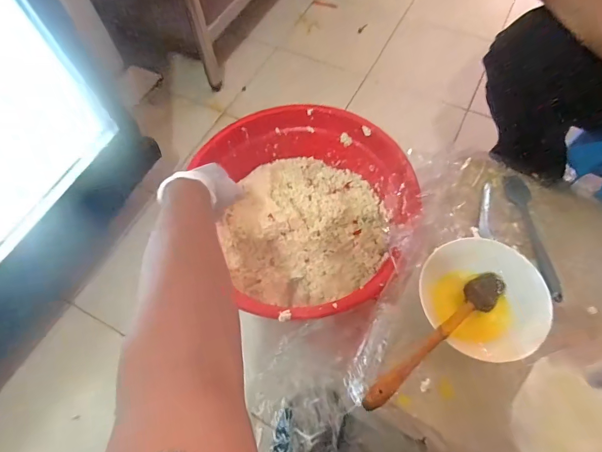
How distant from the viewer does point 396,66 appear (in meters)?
1.045

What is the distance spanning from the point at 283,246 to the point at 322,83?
58.6 centimetres

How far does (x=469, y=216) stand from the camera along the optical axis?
1.795 feet

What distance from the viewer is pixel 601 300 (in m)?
0.485

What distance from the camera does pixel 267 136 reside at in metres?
0.772

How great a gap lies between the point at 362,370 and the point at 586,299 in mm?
318

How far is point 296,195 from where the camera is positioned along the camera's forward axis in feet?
2.626

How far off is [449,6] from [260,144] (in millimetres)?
784

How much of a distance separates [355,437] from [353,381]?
24.6 cm

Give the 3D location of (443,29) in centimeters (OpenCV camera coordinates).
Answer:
(41.1, -56.5, 103.4)

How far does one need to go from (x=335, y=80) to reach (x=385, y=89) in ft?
0.500

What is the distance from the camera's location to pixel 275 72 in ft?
3.634

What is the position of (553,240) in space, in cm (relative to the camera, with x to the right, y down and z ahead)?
(36.0, 2.1, 51.0)

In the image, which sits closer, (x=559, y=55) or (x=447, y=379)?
(x=447, y=379)

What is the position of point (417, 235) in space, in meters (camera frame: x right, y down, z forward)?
(0.178, 0.015, 0.550)

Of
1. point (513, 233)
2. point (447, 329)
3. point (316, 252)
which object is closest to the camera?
point (447, 329)

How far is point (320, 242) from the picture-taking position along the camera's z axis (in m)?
0.746

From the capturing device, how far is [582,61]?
0.475 metres

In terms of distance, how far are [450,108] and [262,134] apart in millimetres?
537

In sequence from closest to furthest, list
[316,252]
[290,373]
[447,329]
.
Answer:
[447,329] < [290,373] < [316,252]

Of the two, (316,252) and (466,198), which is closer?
(466,198)

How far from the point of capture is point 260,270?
0.749m
